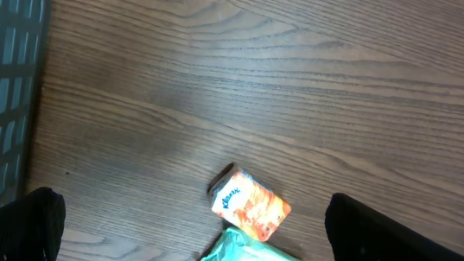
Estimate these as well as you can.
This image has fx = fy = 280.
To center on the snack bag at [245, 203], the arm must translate right.
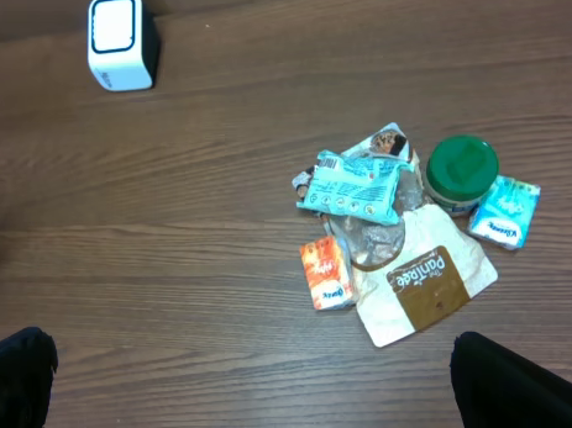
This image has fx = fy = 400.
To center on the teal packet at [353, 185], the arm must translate right.
